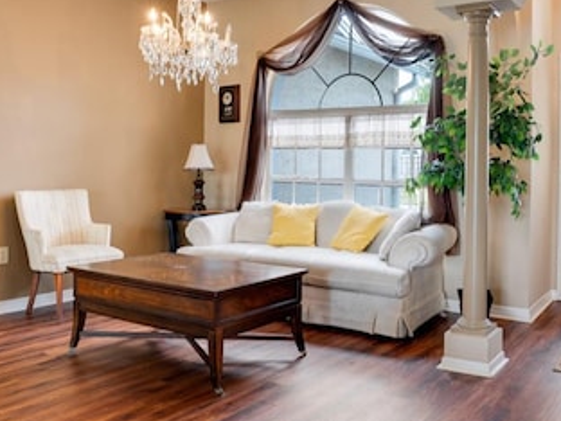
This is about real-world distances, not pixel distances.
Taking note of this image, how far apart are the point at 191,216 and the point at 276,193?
853mm

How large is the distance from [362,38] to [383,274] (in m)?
2.21

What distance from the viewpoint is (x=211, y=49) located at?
414 cm

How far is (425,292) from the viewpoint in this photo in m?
4.08

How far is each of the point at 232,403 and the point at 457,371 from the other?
1257mm

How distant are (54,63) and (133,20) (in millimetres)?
900

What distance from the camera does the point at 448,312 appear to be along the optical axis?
4.54 m

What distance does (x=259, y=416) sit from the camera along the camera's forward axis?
281 centimetres

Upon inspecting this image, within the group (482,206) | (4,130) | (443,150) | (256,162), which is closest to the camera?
(482,206)

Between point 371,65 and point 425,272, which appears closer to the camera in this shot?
point 425,272

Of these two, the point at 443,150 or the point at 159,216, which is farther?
the point at 159,216

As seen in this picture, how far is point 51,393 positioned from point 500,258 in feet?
10.0

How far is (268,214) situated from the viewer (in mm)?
5259

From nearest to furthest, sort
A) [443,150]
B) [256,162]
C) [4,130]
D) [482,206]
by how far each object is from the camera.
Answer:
[482,206] < [443,150] < [4,130] < [256,162]

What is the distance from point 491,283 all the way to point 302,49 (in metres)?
2.67

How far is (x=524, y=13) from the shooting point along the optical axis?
4.05 meters

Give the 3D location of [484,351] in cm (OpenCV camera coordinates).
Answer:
(115, 79, 320)

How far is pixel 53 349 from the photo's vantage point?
12.9ft

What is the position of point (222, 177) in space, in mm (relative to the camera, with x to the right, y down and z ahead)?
(-579, -354, 6198)

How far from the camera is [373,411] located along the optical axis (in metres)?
2.80

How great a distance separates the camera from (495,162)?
12.7 ft

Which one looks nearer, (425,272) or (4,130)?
(425,272)

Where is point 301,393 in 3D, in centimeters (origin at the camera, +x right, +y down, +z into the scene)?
(12, 93, 306)
